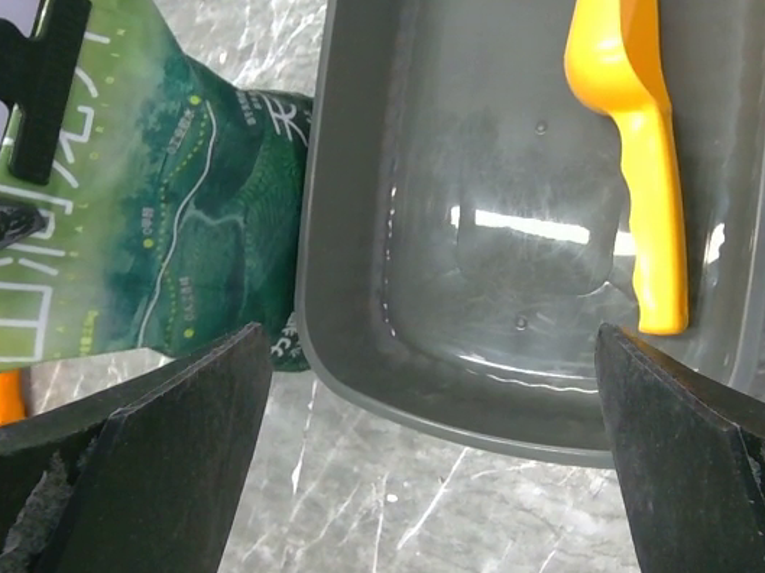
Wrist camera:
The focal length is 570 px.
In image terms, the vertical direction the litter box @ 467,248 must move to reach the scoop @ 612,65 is up.
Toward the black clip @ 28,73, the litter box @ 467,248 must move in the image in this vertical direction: up.
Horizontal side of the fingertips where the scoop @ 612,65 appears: right
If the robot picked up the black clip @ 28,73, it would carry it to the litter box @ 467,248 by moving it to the right in the frame.
